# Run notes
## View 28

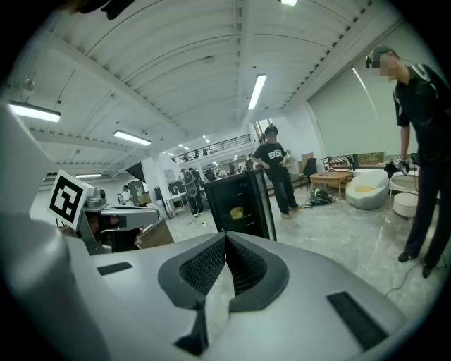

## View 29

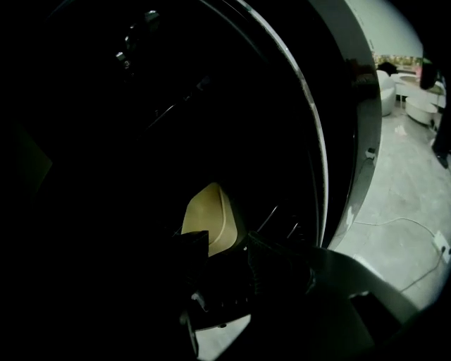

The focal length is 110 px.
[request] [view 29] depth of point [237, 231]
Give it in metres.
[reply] Maybe 0.18 m.
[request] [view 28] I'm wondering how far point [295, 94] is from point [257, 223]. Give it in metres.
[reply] 3.86 m
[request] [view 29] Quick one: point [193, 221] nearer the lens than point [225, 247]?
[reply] nope
